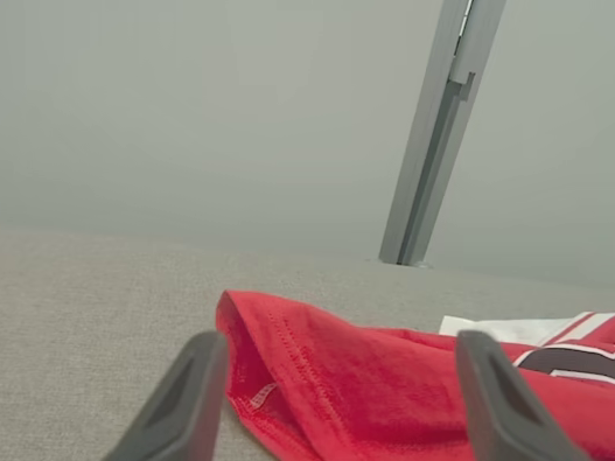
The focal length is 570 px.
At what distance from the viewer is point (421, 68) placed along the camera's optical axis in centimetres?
68.4

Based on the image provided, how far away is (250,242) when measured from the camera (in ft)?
2.479

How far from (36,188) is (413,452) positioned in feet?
1.968

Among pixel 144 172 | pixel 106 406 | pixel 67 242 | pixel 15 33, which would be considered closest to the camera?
pixel 106 406

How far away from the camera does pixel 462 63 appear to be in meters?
0.693

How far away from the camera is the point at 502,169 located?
2.472 feet

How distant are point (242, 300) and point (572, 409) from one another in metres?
0.152

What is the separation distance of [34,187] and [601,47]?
2.286ft

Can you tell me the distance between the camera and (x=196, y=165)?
27.75 inches

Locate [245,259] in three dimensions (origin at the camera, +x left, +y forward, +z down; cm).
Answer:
(4.6, 43.9, 2.3)

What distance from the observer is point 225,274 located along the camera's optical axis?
0.406 metres

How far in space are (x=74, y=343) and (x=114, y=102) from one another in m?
0.424

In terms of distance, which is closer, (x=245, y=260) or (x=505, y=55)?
(x=245, y=260)

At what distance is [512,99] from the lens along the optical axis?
714 mm

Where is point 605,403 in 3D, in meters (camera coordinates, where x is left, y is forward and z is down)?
(-0.125, 0.231, 0.073)

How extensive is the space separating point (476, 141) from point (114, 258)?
0.497 meters

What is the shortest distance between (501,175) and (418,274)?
0.352m

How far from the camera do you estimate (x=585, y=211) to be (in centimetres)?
78.9

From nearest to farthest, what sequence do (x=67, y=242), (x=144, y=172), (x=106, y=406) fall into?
1. (x=106, y=406)
2. (x=67, y=242)
3. (x=144, y=172)

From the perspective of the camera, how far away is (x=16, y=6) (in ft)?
2.014

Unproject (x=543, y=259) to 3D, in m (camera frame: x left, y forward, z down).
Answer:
(-0.342, 0.817, 0.043)

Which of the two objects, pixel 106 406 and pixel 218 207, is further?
pixel 218 207

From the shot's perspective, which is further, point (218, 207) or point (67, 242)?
point (218, 207)
